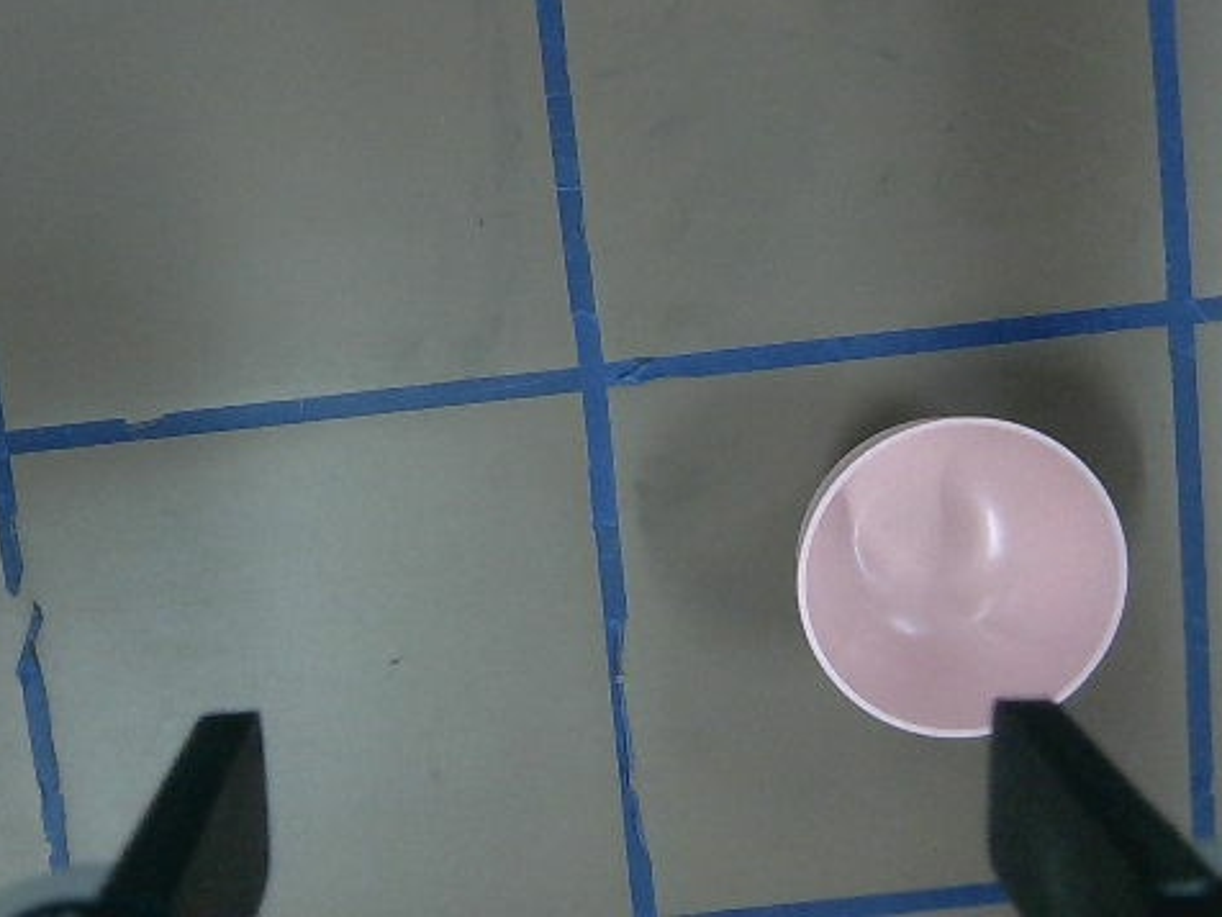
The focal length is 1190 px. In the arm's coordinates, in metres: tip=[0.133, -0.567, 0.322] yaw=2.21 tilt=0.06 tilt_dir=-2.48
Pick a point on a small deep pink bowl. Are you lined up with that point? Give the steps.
Small deep pink bowl: at (963, 545)
Where the gripper would land: (570, 417)
Offset right in the image ≈ 0.155 m
Offset up in the image ≈ -0.056 m
Image right, in the arm's axes = (cos(yaw), sin(yaw)) = (cos(2.21), sin(2.21)) = (-0.597, 0.803)
Image up, in the arm's axes = (-sin(yaw), cos(yaw)) = (-0.803, -0.597)
Move = offset right × image right + offset up × image up = 0.155 × (-0.597, 0.803) + (-0.056) × (-0.803, -0.597) = (-0.048, 0.158) m
New position = tip + move = (0.133, -0.567) + (-0.048, 0.158) = (0.085, -0.409) m
Distance to move = √((-0.048)² + 0.158²) = 0.165 m
Lined up (within 0.02 m)? 0.165 ≥ 0.02, so no
